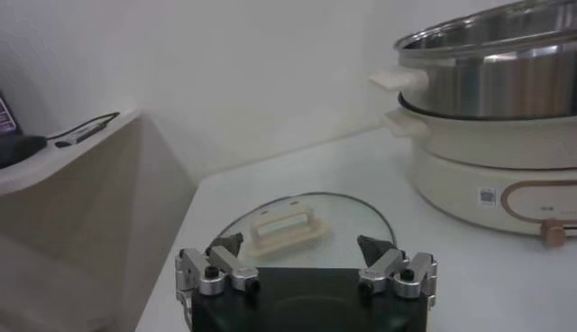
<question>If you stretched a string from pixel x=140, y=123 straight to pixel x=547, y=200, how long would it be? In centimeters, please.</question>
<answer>~73.2 centimeters.</answer>
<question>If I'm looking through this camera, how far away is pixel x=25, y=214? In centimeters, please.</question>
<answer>~76.1 centimeters.</answer>
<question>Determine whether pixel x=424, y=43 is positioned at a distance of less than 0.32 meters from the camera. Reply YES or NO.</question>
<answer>NO.</answer>
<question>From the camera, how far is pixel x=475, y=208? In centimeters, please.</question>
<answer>~35.2 centimeters.</answer>
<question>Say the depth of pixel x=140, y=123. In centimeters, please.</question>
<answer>~68.1 centimeters.</answer>
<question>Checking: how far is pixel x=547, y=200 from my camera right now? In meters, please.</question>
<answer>~0.302 meters.</answer>
